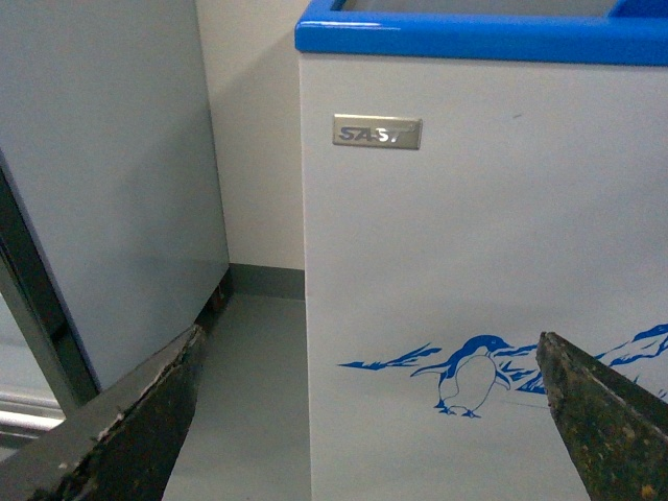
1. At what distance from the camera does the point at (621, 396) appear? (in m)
0.075 m
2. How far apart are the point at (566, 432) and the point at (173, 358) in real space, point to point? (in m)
0.084 m
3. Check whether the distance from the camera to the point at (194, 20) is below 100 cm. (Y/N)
Y
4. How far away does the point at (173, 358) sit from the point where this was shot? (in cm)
8.3 cm
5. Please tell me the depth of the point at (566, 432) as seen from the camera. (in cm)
8.9 cm
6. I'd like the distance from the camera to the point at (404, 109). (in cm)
30.1 cm
